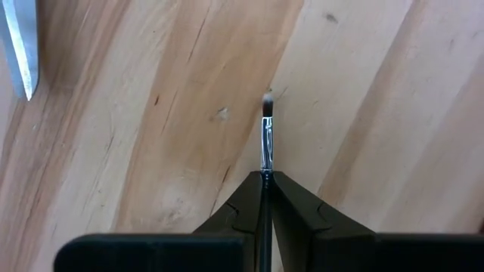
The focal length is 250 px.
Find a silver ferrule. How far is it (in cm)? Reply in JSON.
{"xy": [266, 129], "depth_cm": 9.9}
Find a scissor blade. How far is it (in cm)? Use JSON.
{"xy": [19, 46], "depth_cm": 7.2}
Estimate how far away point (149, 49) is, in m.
0.083
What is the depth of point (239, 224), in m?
0.062
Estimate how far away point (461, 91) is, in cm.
10.8
